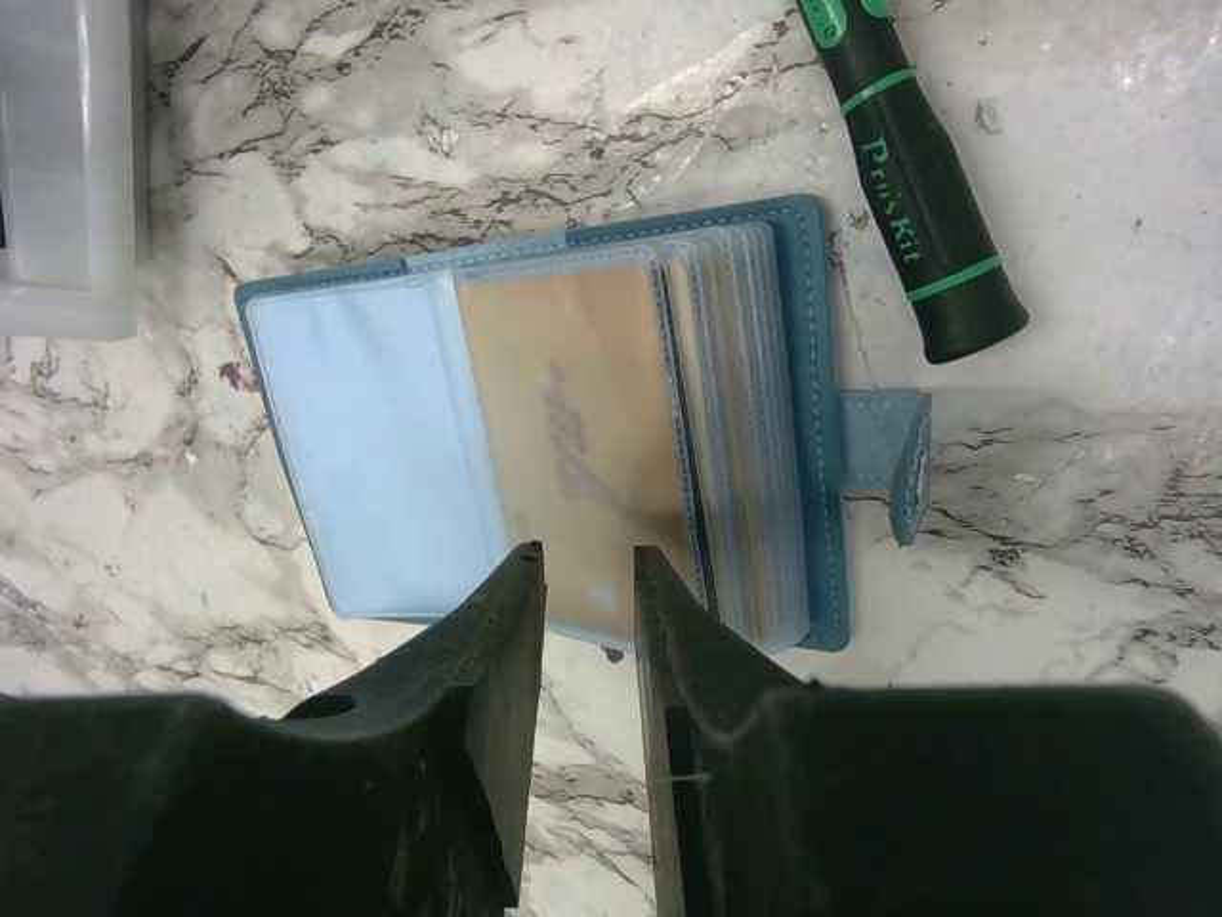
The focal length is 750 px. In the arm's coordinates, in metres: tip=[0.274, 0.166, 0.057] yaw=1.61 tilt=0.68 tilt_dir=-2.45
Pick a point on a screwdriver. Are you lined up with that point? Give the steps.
Screwdriver: at (913, 180)
Going straight down, the gripper lands at: (629, 525)
Error right in the image: about 0.051 m
Error up in the image: about 0.071 m
Image right, in the arm's axes = (cos(yaw), sin(yaw)) = (cos(1.61), sin(1.61)) = (-0.039, 0.999)
Image up, in the arm's axes = (-sin(yaw), cos(yaw)) = (-0.999, -0.039)
Move = error right * image right + error up * image up = 0.051 * (-0.039, 0.999) + 0.071 * (-0.999, -0.039) = (-0.073, 0.048) m
Target = tip + move = (0.274, 0.166) + (-0.073, 0.048) = (0.201, 0.214) m
Length of the move = sqrt((-0.073)^2 + 0.048^2) = 0.087 m
Lined up (within 0.02 m)? 0.087 >= 0.02, so no
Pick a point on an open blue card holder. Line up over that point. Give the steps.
Open blue card holder: at (365, 459)
Going straight down, the gripper lands at: (629, 525)
Error right in the image: about -0.080 m
Error up in the image: about 0.003 m
Image right, in the arm's axes = (cos(yaw), sin(yaw)) = (cos(1.61), sin(1.61)) = (-0.039, 0.999)
Image up, in the arm's axes = (-sin(yaw), cos(yaw)) = (-0.999, -0.039)
Move = error right * image right + error up * image up = -0.080 * (-0.039, 0.999) + 0.003 * (-0.999, -0.039) = (0.000, -0.080) m
Target = tip + move = (0.274, 0.166) + (0.000, -0.080) = (0.274, 0.086) m
Length of the move = sqrt(0.000^2 + (-0.080)^2) = 0.080 m
Lined up before the move (within 0.02 m)? 0.080 >= 0.02, so no
